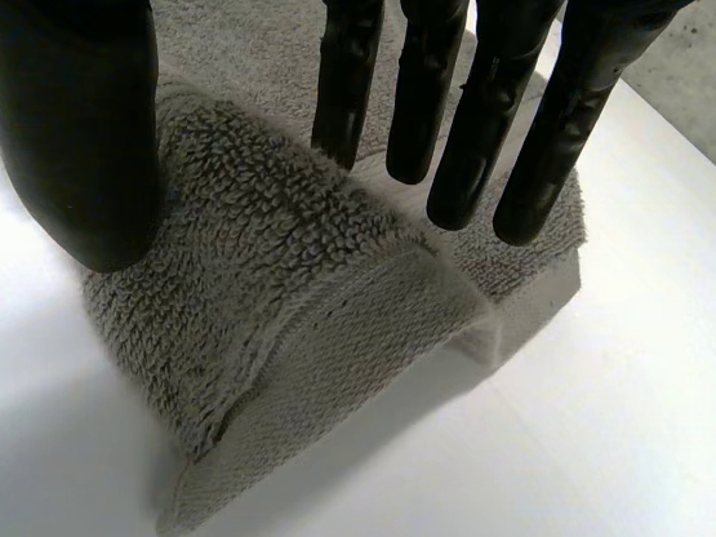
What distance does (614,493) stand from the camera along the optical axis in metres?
0.195

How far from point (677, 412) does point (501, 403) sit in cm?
10.7

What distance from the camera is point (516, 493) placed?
175 millimetres

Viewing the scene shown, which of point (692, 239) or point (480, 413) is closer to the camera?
point (480, 413)

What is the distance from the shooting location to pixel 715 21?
1.781 ft

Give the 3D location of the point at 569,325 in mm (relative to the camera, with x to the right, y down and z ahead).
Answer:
(97, 26, 234)

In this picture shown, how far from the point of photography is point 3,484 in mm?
118

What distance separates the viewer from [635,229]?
346mm

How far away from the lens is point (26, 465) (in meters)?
0.122

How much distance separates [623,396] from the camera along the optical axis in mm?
226

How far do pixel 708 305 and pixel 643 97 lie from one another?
381 mm

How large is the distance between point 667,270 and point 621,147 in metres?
0.163

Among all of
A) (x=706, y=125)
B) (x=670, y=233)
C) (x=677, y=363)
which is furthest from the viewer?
(x=706, y=125)

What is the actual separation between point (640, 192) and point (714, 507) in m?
0.251

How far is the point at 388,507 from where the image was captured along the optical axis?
6.05 inches

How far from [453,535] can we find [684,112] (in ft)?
1.976

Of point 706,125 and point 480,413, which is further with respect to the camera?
point 706,125

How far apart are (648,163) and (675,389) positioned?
0.275 metres

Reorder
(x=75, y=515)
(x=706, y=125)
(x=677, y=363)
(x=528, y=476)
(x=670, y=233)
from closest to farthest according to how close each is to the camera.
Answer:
(x=75, y=515) < (x=528, y=476) < (x=677, y=363) < (x=670, y=233) < (x=706, y=125)

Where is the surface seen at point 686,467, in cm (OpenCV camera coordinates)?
(14.3, 8.7, 22.0)

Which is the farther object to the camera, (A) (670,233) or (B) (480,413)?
(A) (670,233)

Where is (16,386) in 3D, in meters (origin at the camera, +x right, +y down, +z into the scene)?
(-0.090, 0.031, 0.131)

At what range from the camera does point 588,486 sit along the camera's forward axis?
7.52 inches
